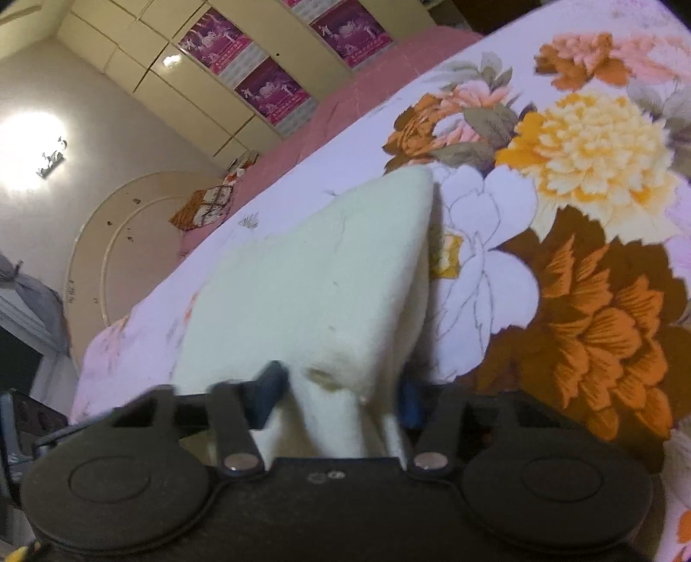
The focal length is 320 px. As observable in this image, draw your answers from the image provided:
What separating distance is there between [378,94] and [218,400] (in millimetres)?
1288

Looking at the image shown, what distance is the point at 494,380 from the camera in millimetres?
115

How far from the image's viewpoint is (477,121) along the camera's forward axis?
0.644 ft

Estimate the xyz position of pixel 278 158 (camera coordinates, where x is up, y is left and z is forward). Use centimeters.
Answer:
(73.2, 33.2, 161.4)

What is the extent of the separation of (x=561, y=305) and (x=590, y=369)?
0.030 m

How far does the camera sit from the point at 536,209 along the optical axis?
0.135m

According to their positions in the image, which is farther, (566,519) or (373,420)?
(373,420)

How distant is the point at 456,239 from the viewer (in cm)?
16.3

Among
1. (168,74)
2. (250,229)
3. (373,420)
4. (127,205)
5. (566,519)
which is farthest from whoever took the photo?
(168,74)

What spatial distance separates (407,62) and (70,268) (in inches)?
72.83

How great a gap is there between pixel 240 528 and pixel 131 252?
1863 mm

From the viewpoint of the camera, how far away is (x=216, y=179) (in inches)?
87.49

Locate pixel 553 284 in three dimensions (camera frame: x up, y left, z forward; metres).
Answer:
(0.004, -0.090, 0.114)

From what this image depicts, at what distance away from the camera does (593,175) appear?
116 millimetres

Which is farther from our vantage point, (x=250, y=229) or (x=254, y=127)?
(x=254, y=127)

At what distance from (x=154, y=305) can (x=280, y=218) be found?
1.248ft

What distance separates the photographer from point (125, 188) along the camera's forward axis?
1564 mm

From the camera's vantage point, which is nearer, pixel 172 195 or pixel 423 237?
pixel 423 237

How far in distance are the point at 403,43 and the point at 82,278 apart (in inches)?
82.82

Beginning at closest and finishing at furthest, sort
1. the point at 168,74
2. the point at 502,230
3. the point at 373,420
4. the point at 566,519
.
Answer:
1. the point at 566,519
2. the point at 373,420
3. the point at 502,230
4. the point at 168,74

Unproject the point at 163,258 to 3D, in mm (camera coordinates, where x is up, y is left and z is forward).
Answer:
(202, 1019, 1651)

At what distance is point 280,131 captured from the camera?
7.304 ft

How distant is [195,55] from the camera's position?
5.514 ft
